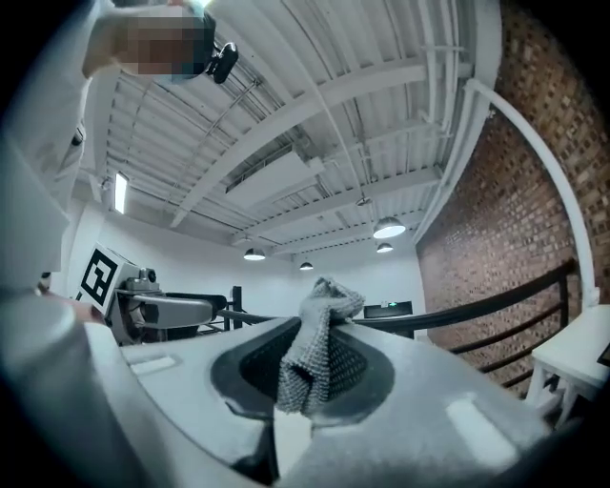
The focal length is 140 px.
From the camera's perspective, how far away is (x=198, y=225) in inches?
138.87

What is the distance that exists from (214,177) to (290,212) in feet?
6.327

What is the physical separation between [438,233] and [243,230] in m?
5.391

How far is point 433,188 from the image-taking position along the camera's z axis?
8.584 ft

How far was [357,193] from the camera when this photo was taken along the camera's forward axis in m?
2.700

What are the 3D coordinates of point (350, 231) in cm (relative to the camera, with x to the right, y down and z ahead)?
(144.6, -47.1, 469.9)

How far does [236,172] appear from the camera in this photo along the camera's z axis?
209.1 cm

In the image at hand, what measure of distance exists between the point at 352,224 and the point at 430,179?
270.5 cm

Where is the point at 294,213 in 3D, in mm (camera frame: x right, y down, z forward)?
(-312, -743, 3368)

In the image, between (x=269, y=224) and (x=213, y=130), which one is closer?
(x=213, y=130)

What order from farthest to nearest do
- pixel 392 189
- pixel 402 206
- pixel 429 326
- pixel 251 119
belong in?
pixel 402 206, pixel 392 189, pixel 251 119, pixel 429 326

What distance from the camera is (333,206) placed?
2916mm

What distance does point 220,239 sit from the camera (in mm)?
4106

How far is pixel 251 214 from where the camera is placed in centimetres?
348.0

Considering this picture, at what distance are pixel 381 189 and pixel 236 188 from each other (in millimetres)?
2576

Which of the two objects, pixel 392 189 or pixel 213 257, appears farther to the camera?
pixel 213 257

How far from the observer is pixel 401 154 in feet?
6.234

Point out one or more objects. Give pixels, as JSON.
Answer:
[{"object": "grey knitted cloth", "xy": [314, 358]}]
